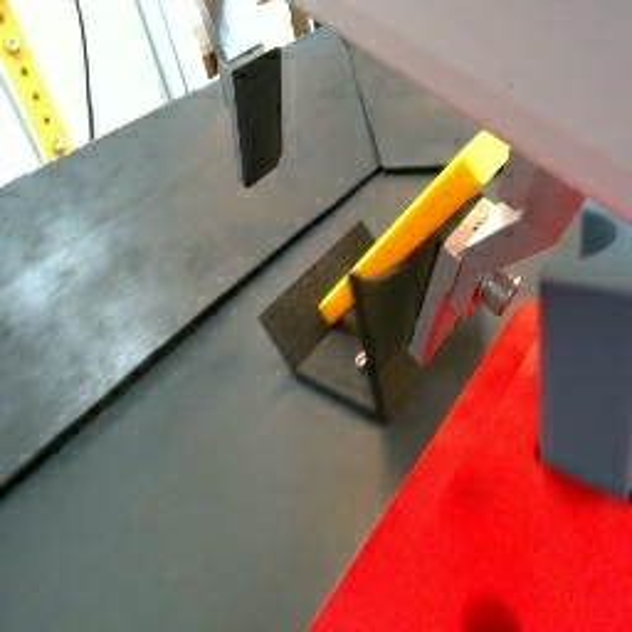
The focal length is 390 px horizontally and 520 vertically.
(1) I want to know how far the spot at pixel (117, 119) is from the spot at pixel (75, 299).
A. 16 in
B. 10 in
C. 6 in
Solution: B
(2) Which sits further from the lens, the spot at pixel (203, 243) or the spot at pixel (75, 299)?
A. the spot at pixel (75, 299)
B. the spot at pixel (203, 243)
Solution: B
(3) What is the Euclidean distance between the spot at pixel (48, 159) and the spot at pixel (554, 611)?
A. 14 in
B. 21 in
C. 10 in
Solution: B
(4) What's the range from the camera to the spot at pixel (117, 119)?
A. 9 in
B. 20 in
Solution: B
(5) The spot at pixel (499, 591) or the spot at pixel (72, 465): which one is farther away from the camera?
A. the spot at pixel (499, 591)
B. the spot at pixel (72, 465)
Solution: B
